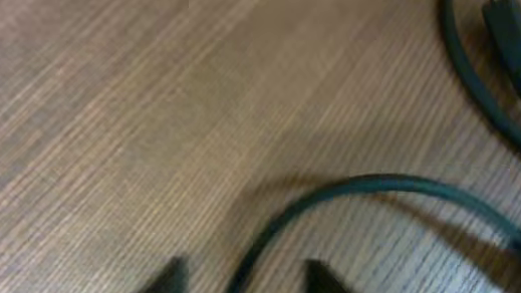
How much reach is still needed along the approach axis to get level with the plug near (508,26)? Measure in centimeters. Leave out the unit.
6.8

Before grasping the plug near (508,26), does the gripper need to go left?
no

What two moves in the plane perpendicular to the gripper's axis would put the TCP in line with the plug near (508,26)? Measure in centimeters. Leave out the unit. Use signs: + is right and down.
(10.3, -6.5)

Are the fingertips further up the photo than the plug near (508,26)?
no

